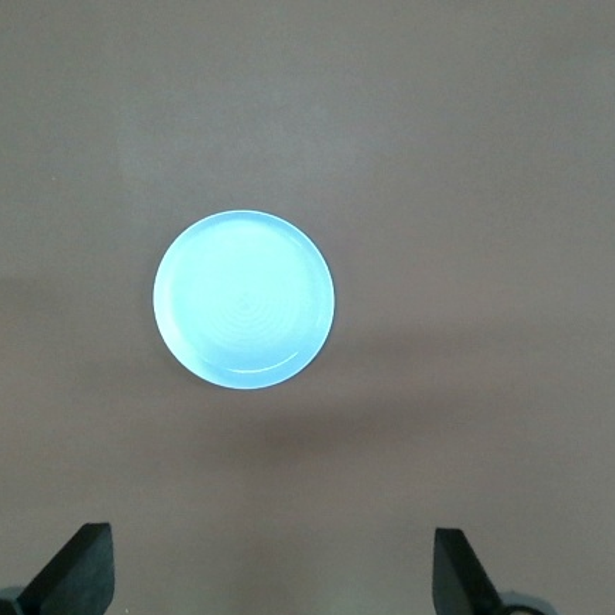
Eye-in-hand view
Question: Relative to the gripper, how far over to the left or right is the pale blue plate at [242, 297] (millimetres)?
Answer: About 61 mm to the left.

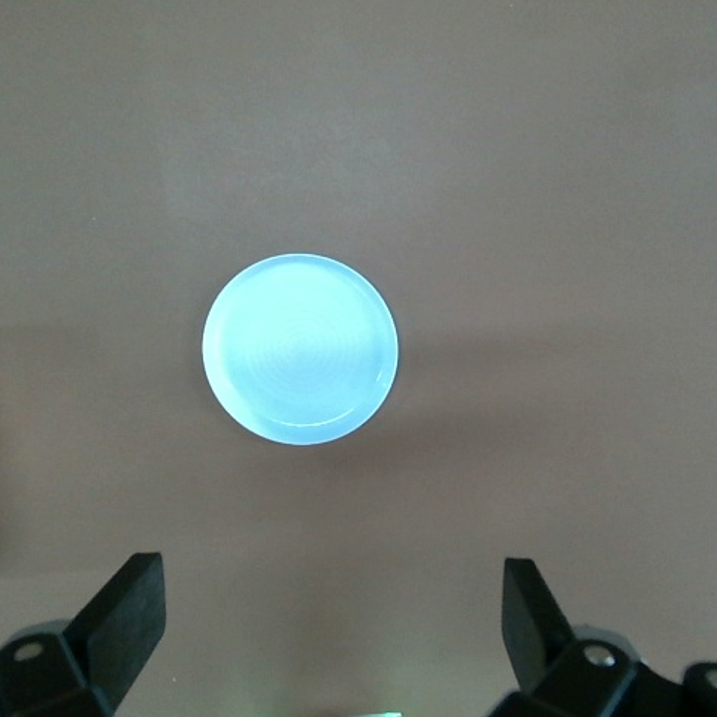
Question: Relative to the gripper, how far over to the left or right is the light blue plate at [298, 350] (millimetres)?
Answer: About 62 mm to the left.

